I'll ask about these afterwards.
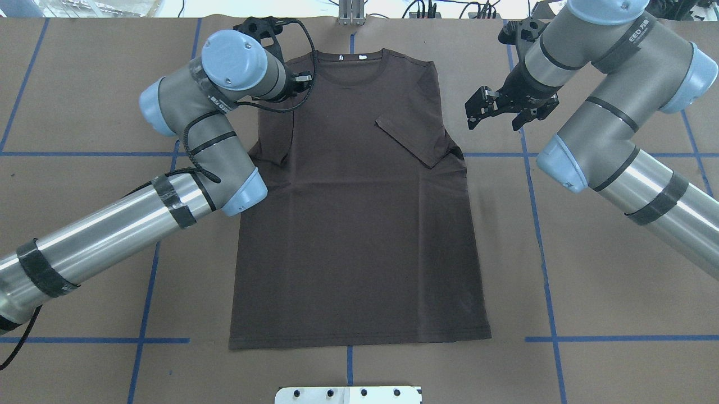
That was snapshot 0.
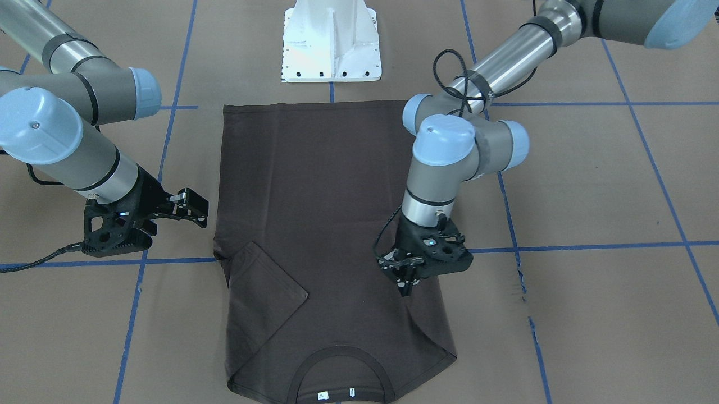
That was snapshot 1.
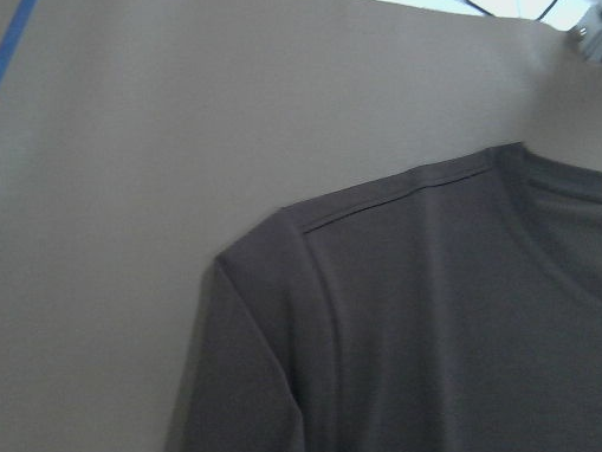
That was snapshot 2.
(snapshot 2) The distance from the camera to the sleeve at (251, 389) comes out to 0.254 metres.
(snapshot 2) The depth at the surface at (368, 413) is 0.260 metres.
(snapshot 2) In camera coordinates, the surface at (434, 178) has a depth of 0.335 metres.
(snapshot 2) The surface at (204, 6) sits 0.366 metres from the camera.
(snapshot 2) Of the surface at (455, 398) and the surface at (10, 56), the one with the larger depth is the surface at (10, 56).
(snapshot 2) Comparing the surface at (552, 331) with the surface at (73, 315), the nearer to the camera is the surface at (73, 315).
